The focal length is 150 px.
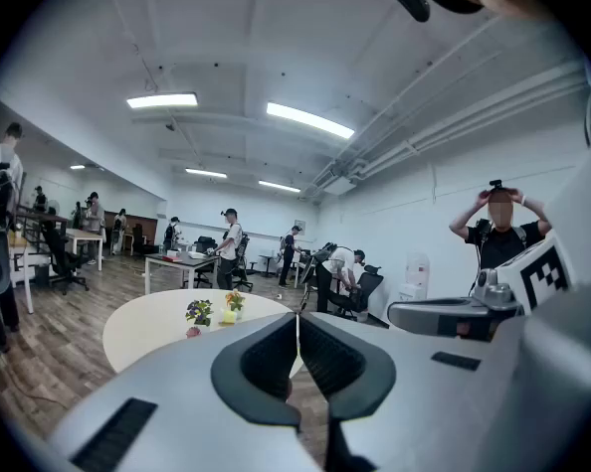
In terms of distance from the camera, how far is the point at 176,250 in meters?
2.037

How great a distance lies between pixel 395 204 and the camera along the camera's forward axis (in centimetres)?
247.0

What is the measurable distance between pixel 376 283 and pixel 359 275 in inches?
31.98

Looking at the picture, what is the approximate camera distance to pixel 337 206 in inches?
180.21

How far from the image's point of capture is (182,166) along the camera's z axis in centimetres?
414.0

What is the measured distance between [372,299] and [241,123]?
14.256 feet

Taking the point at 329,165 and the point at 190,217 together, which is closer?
the point at 329,165

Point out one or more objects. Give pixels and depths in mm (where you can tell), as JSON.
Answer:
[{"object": "pots", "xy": [199, 310], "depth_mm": 479}, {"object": "desk", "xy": [148, 322]}, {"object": "yellow cup", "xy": [227, 316], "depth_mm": 632}]

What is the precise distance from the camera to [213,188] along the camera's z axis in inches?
196.92

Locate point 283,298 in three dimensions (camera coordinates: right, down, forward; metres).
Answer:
(-0.281, 1.413, 3.213)

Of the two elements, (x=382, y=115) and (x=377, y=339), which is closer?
(x=377, y=339)

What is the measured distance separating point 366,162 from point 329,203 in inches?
95.64

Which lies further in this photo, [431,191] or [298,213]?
[298,213]

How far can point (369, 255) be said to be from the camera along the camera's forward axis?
2902 millimetres

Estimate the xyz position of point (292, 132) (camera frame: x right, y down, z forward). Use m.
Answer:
(-0.070, -2.069, 2.676)

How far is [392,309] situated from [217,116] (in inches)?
143.04

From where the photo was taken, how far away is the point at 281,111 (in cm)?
162.1

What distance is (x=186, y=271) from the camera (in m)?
3.247
